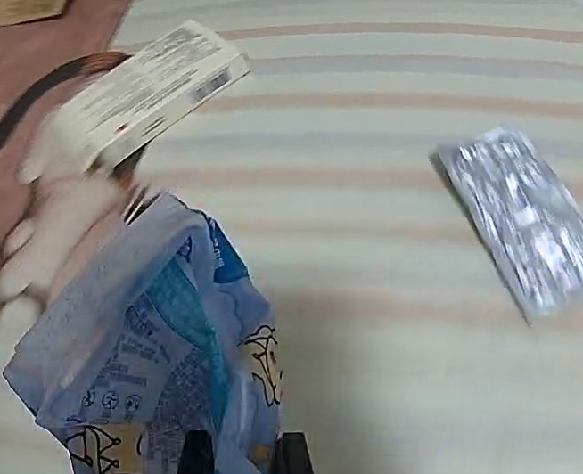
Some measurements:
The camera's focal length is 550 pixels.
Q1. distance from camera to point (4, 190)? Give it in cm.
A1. About 38.4 cm.

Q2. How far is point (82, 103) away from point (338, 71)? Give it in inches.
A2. About 7.5 in.

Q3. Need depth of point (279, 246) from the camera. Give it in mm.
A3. About 314 mm.

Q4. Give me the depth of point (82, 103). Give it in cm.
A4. About 39.0 cm.

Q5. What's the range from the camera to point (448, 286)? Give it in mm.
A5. About 285 mm.

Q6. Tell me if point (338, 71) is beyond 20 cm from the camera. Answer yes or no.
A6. Yes.

